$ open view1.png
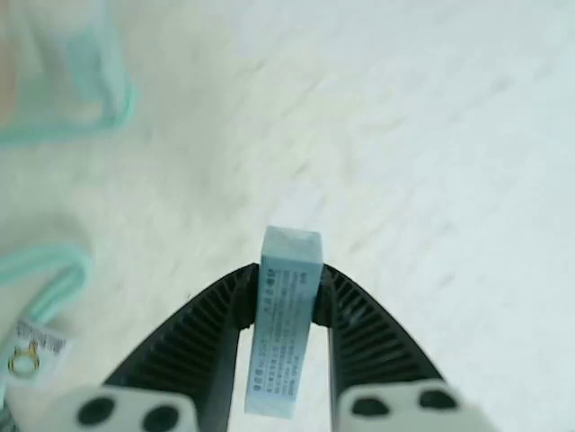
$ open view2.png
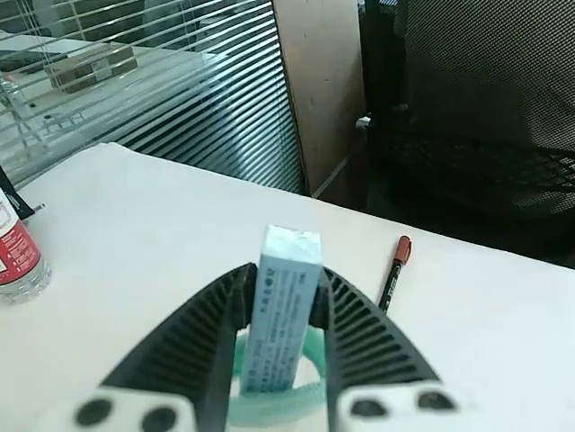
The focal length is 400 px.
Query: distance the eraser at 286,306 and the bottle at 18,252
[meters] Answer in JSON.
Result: {"result_m": 0.402}
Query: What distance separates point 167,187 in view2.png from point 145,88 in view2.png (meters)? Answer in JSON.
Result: {"result_m": 0.400}
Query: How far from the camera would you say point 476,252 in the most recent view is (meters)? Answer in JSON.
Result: {"result_m": 0.446}
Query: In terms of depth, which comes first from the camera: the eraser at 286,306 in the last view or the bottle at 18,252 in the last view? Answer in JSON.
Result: {"result": "eraser"}
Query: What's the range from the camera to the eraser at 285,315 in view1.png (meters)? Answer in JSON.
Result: {"result_m": 0.123}
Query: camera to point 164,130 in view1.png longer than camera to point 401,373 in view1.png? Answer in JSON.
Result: {"result": true}
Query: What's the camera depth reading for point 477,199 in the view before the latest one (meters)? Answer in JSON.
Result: {"result_m": 0.264}
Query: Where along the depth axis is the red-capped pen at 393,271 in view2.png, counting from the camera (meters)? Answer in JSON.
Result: {"result_m": 0.421}
